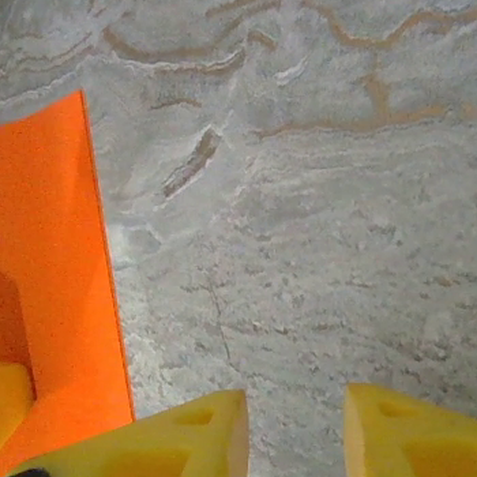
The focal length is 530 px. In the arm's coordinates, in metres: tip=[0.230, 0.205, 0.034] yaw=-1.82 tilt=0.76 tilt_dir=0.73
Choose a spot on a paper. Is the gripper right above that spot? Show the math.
Paper: pixel (18, 254)
Going straight down, the gripper lands at: (355, 380)
Offset right in the picture: about -0.127 m
Offset up in the picture: about 0.019 m
Picture right, in the arm's axes = (cos(yaw), sin(yaw)) = (cos(-1.82), sin(-1.82)) = (-0.247, -0.969)
Picture up, in the arm's axes = (-sin(yaw), cos(yaw)) = (0.969, -0.247)
Move = offset right * picture right + offset up * picture up = -0.127 * (-0.247, -0.969) + 0.019 * (0.969, -0.247) = (0.050, 0.118) m
New position = tip + move = (0.230, 0.205) + (0.050, 0.118) = (0.280, 0.323) m
Distance to move = sqrt(0.050^2 + 0.118^2) = 0.128 m
Lined up (within 0.02 m)? 0.128 >= 0.02, so no
